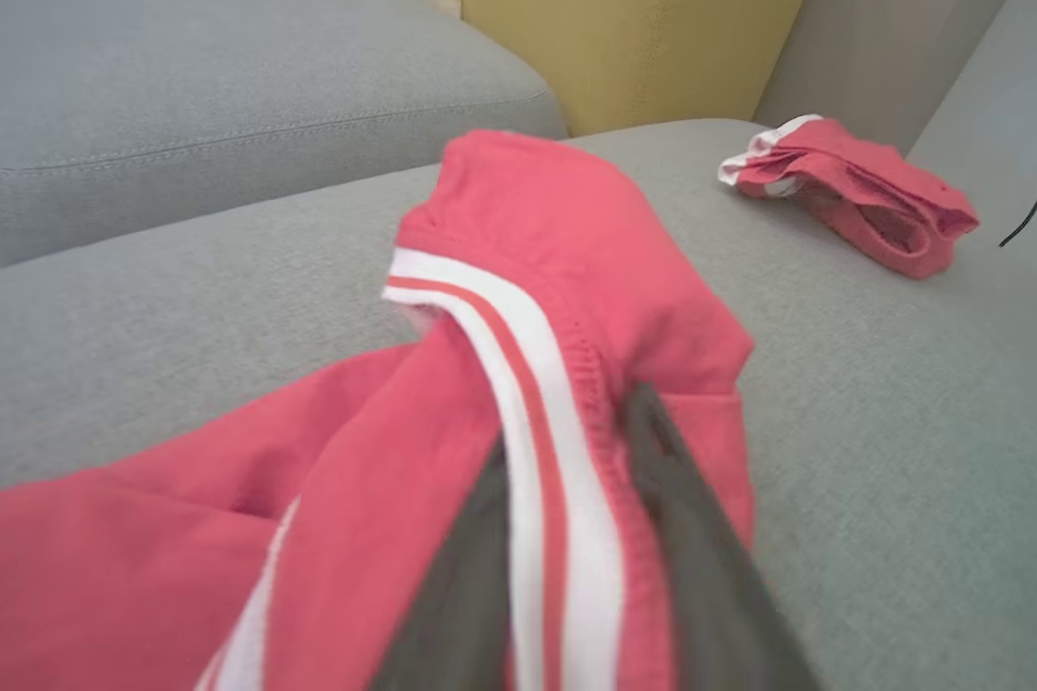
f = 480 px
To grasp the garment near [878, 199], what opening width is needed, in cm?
Somewhere near 6.3 cm.
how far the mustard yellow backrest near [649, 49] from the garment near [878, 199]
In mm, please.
About 372 mm.
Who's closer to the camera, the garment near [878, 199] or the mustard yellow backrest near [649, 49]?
Pretty sure it's the garment.
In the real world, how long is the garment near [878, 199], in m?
I'd say 0.146 m.
